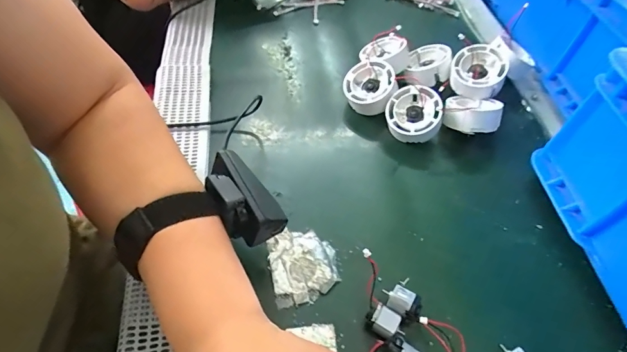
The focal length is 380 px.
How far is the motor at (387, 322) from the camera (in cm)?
27.9
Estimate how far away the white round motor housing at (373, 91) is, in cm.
41.0
